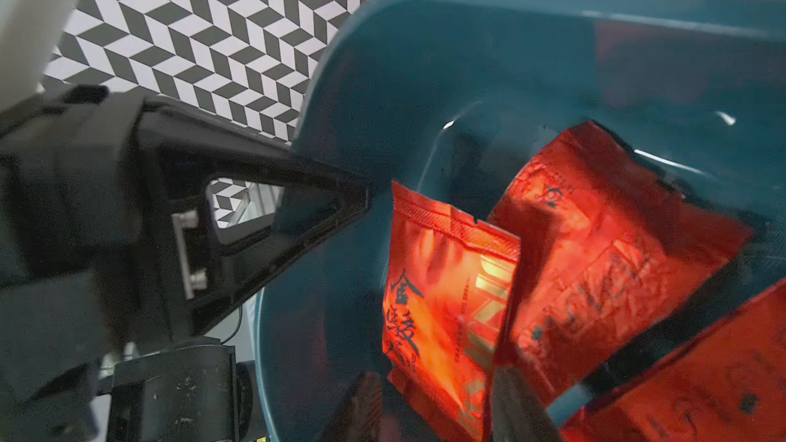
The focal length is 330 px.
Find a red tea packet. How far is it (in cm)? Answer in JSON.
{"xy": [454, 257], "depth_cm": 11.8}
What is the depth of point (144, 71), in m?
0.361
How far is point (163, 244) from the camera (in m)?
0.091
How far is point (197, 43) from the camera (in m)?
0.365
